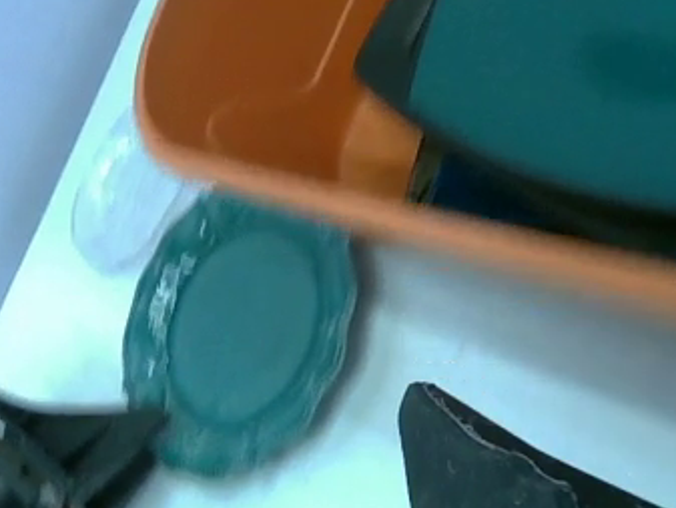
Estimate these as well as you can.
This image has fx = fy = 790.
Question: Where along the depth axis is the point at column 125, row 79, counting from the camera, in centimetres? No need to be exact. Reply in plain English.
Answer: From the lens, the point at column 125, row 79 is about 73 centimetres away.

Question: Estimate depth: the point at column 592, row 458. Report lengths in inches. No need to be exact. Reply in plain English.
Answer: The camera sees the point at column 592, row 458 at a depth of 14 inches.

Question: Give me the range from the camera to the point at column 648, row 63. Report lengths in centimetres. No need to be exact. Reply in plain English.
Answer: The point at column 648, row 63 appears at a camera distance of 30 centimetres.

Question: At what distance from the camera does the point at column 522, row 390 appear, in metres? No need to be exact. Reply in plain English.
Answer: In this image, the depth of the point at column 522, row 390 is roughly 0.39 metres.

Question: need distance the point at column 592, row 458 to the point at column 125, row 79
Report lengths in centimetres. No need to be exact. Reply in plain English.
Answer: From the point at column 592, row 458 to the point at column 125, row 79 it is 55 centimetres.

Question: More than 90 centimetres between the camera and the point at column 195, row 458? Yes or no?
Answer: no

